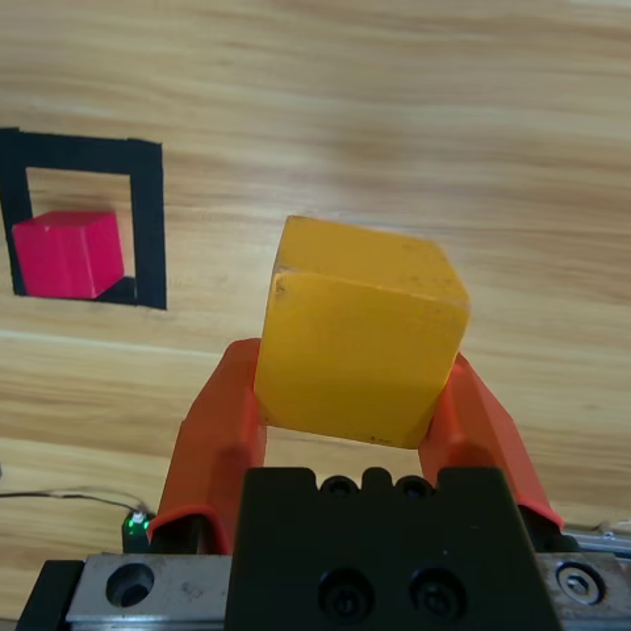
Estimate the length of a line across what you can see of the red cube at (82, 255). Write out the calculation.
Actual size ≈ 5.7 cm
Opposite edges: (17, 255), (122, 255)
Size in the image = 122 - 17 = 105 px
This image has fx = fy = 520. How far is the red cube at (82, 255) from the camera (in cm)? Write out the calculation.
Distance = focal length * actual size / size in the image = 520 * 5.7 / 105 = 28.2 cm
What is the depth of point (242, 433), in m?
0.105
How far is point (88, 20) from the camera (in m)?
0.263
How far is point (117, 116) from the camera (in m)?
0.282
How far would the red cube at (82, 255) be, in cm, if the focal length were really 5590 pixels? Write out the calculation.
Distance = focal length * actual size / size in the image = 5590 * 5.7 / 105 = 303.5 cm
